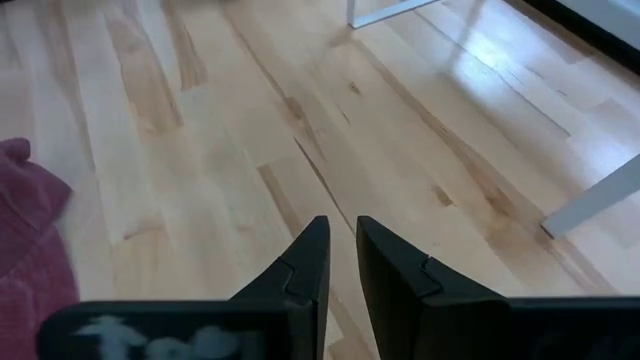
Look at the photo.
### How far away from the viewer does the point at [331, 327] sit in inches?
8.8

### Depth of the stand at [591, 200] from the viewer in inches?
8.3

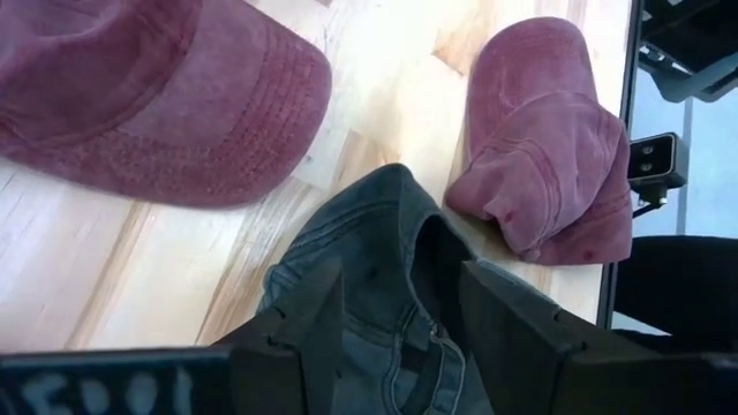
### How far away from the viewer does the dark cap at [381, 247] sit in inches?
9.3

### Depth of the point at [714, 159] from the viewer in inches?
77.7

